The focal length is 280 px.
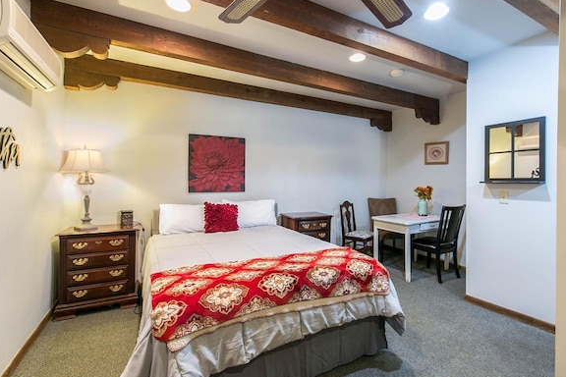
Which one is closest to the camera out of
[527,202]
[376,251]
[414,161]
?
[527,202]

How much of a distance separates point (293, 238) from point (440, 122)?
3104mm

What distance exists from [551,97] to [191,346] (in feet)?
10.8

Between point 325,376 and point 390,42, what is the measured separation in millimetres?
2654

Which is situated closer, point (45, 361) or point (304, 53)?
point (45, 361)

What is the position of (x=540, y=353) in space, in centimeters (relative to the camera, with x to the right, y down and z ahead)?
(191, 122, 200)

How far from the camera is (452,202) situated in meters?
4.04

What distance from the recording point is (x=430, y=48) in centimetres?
262

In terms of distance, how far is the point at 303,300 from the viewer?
67.3 inches

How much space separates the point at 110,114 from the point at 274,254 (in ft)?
8.41

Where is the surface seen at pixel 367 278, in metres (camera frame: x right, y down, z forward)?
(0.59, 0.62, 1.90)

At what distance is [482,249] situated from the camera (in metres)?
2.79

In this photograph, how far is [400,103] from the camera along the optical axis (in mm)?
3905

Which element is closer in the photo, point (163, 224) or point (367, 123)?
point (163, 224)

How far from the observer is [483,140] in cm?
278

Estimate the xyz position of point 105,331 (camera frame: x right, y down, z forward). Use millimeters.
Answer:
(-1481, 1196, 2383)

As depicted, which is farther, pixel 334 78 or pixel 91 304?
pixel 334 78

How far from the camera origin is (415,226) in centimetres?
355

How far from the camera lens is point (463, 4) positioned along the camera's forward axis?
6.40 feet

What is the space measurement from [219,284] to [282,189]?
8.96ft

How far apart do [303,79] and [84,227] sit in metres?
2.73

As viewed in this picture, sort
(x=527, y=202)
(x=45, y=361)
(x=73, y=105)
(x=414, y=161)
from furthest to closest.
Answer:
(x=414, y=161) > (x=73, y=105) > (x=527, y=202) > (x=45, y=361)

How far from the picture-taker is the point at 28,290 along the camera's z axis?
217cm
